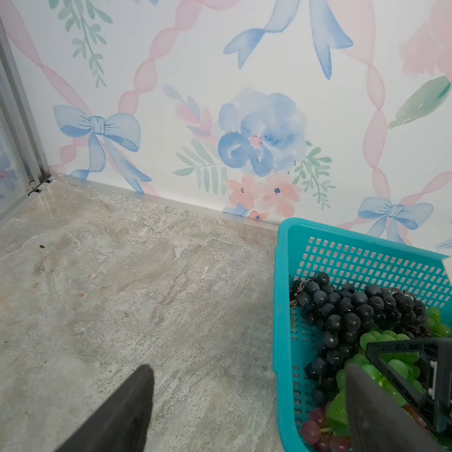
The camera sees the grapes seen at (355, 308) at a depth of 317 millimeters.
Centering the tool tip on the grapes seen at (355, 308) calls for a sideways translation of 132 millimeters right.
